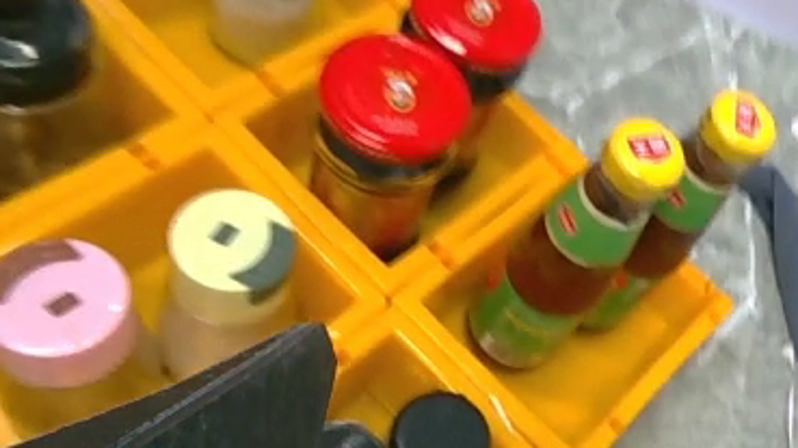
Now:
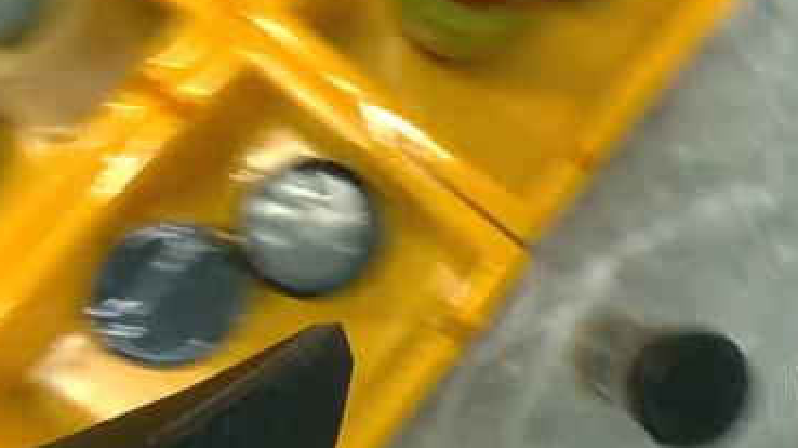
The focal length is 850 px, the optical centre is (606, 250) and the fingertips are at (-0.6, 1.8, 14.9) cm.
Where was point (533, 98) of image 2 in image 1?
[558, 398]
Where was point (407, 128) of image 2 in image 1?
[493, 389]
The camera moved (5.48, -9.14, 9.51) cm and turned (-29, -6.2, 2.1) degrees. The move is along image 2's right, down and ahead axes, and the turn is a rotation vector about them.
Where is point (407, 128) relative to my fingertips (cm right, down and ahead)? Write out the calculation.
Same point in image 1: (493, 389)
Lens distortion: small
With the camera's turn undone = (493, 389) rotated by (29, 6.2, -2.1) degrees = (582, -52)
Shift in y = -52 − 128 = -180 px
Pixels from centre = -52 − 250 = -302 px
Depth = (focal length × move down − pixels from centre × move ahead) / shift = (850 × (-9.14) − (-302) × 9.51) / (-180) = (-7769 − (-2872.02)) / (-180) = -4896.98 / (-180) = 27.2 cm
Right of the camera = (x − centre x) × depth / focal length = (407 − 606) × 27.2 / 850 = -6.4 cm
Down from the camera = (y − centre y) × depth / focal length = (128 − 250) × 27.2 / 850 = -3.9 cm
Offset = (right, down, depth) − fingertips = (-6.4, -3.9, 27.2) − (-0.6, 1.8, 14.9) = (-5.8, -5.7, 12.3) cm
If I closed now, would that point be between the fingertips? no
